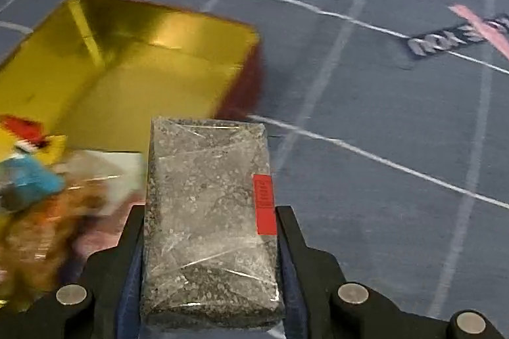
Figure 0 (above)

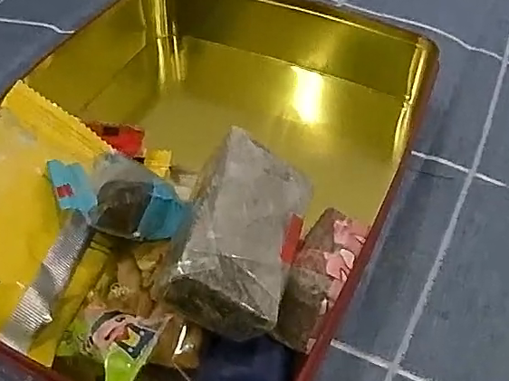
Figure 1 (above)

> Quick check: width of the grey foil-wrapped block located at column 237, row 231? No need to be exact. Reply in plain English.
For the grey foil-wrapped block located at column 237, row 231, the width is 3 cm.
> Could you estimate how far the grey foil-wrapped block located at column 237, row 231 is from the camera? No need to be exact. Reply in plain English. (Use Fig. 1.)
The grey foil-wrapped block located at column 237, row 231 is at a depth of 17 cm.
